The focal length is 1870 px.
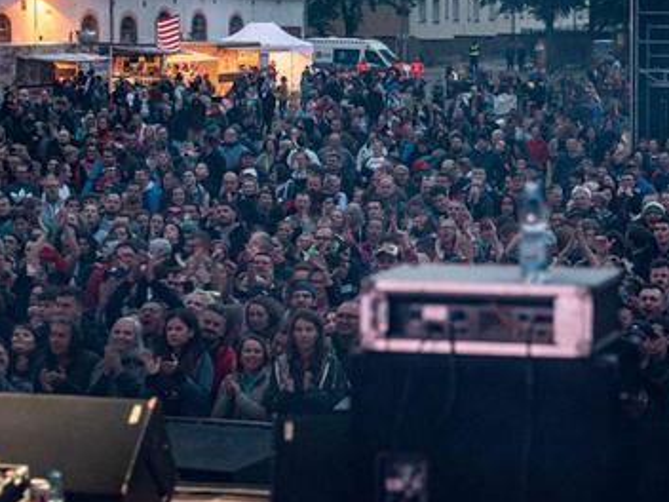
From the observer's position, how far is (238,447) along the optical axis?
848 cm

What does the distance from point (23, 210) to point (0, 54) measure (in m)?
22.4

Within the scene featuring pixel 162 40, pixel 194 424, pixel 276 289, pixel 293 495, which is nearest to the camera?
pixel 293 495

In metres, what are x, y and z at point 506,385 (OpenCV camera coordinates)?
(0.50, 0.39, 5.43)

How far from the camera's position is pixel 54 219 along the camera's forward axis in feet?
55.0

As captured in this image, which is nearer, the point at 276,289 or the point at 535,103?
the point at 276,289

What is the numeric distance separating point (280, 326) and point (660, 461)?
3.94 metres

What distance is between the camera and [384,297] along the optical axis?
557 cm

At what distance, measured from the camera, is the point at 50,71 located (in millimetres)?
38638

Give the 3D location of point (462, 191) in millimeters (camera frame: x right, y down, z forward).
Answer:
(1207, -563, 17562)

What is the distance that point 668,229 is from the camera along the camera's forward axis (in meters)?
13.8

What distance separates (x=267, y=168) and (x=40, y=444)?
42.8 ft

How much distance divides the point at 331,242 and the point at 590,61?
60.2 metres

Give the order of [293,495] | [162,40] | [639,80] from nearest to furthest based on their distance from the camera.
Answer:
1. [293,495]
2. [639,80]
3. [162,40]

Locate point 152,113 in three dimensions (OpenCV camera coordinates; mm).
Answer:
(-2998, -2281, 31066)

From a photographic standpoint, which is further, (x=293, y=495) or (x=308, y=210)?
(x=308, y=210)

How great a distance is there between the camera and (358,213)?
15516 mm

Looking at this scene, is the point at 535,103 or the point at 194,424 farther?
the point at 535,103

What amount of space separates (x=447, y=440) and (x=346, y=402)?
3.18m

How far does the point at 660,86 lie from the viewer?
25884 mm

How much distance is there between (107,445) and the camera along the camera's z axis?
733 cm

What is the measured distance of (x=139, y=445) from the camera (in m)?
7.28

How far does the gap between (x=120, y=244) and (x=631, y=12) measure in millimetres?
14119
